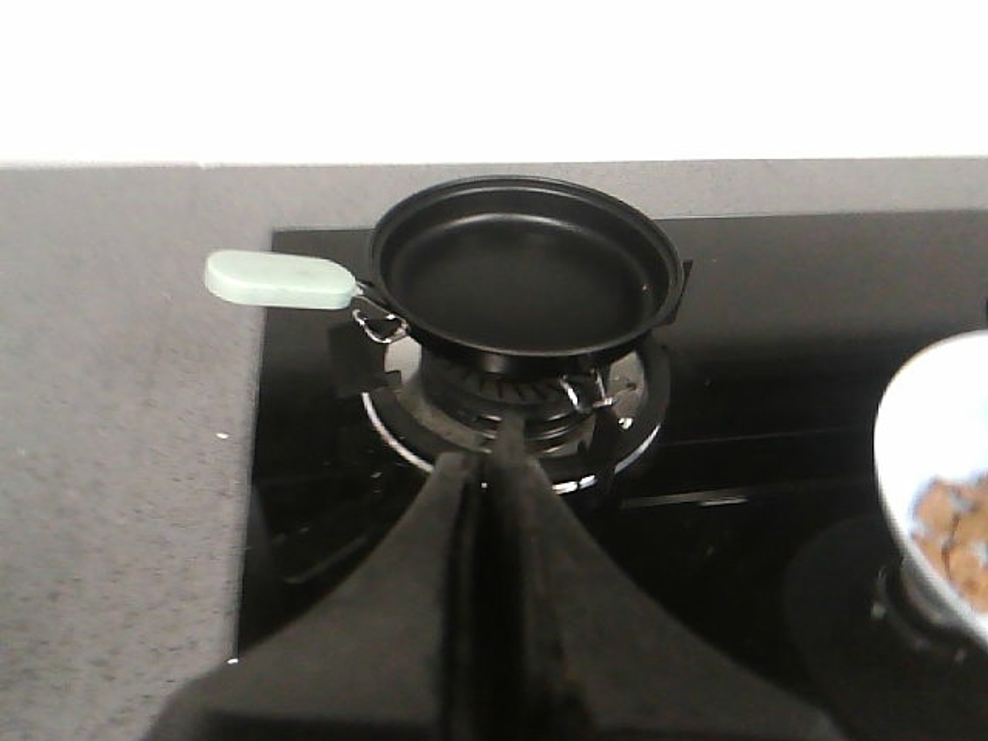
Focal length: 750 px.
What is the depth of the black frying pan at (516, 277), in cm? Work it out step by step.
True span ~ 15.7 cm
Opposite edges: (372, 251), (677, 302)
Apparent span = sqrt((677 - 372)**2 + (302 - 251)**2) = 309 px
Distance from the camera = focal length * true span / apparent span = 750 * 15.7 / 309 = 38.1 cm
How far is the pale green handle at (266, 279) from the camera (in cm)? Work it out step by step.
True span ~ 6.4 cm
Opposite edges: (206, 274), (358, 287)
Apparent span = sqrt((358 - 206)**2 + (287 - 274)**2) = 153 px
Distance from the camera = focal length * true span / apparent span = 750 * 6.4 / 153 = 31.4 cm
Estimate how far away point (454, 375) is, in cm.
39.8
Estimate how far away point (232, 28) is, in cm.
55.3
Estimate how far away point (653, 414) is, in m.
0.42
